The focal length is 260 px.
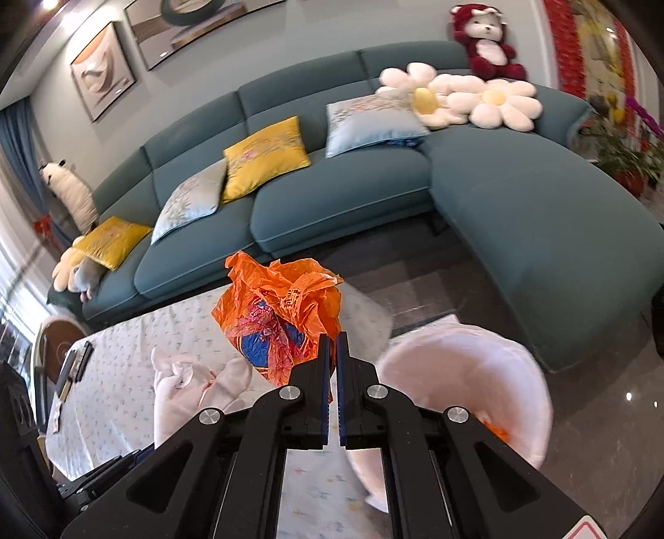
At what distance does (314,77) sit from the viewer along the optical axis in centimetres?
109.1

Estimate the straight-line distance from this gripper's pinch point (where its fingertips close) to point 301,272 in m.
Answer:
0.067

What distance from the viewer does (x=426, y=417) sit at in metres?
0.072

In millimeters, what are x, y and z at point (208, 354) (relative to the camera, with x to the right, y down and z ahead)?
(-245, 148, 446)

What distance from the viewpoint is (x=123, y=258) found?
1.107m

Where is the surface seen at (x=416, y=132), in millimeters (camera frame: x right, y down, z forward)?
(327, -583, 866)

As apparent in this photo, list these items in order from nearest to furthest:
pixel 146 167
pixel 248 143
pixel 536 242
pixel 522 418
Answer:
pixel 522 418 < pixel 536 242 < pixel 248 143 < pixel 146 167

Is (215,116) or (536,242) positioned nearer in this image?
(536,242)

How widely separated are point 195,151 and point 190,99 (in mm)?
394

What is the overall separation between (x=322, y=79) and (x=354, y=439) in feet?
5.062

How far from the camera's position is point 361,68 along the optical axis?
3.529ft

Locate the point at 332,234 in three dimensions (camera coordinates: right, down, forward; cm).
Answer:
(-0.4, -17.2, 98.0)

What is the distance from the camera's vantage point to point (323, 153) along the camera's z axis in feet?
3.474

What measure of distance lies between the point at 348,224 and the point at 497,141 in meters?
0.713

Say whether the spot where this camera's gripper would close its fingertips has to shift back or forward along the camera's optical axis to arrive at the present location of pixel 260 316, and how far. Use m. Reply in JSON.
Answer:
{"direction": "forward", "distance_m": 0.050}

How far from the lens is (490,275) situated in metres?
0.548

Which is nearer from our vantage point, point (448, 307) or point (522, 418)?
point (522, 418)

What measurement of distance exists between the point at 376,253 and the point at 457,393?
0.825 metres

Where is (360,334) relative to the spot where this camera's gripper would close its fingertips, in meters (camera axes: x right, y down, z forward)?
(0.055, 0.078, 0.392)

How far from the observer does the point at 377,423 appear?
70 millimetres

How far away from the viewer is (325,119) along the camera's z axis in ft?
3.758

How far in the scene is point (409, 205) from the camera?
0.920 meters

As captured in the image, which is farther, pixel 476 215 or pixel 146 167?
pixel 146 167

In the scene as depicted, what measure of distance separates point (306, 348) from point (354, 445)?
3.45 inches

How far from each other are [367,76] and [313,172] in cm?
78.4

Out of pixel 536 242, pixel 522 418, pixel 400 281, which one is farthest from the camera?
pixel 400 281

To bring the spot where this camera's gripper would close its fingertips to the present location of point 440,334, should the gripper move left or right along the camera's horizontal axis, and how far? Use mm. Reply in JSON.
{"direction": "right", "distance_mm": 140}
